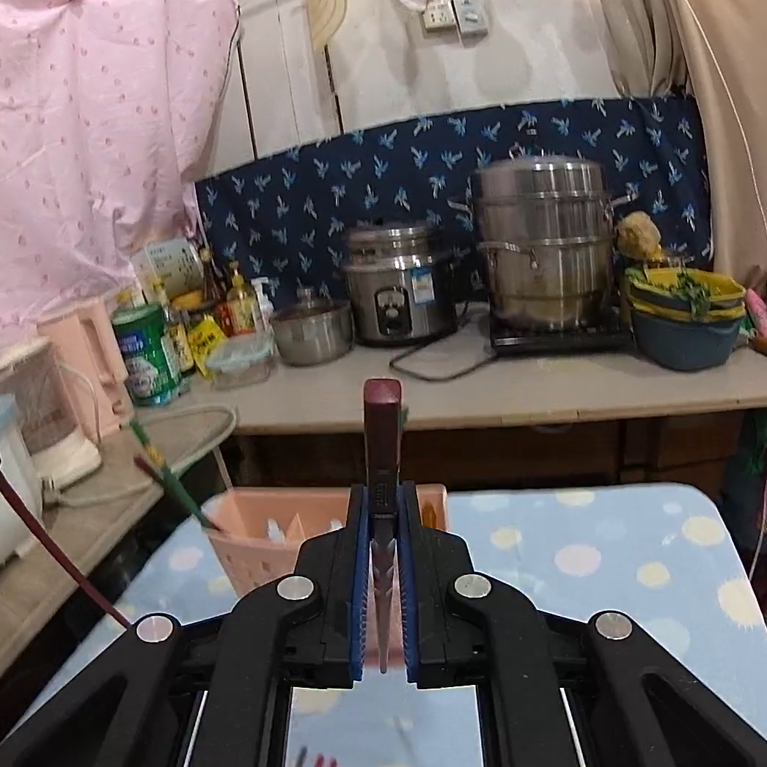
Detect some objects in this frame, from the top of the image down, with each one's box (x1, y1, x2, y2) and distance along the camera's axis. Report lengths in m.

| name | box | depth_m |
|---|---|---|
| stainless steel steamer pot | [470, 156, 628, 330] | 0.734 |
| silver rice cooker | [342, 223, 457, 345] | 0.919 |
| stainless steel saucepan | [271, 287, 353, 366] | 0.951 |
| green canister | [111, 304, 180, 406] | 0.856 |
| pink plastic basket | [206, 485, 448, 664] | 0.316 |

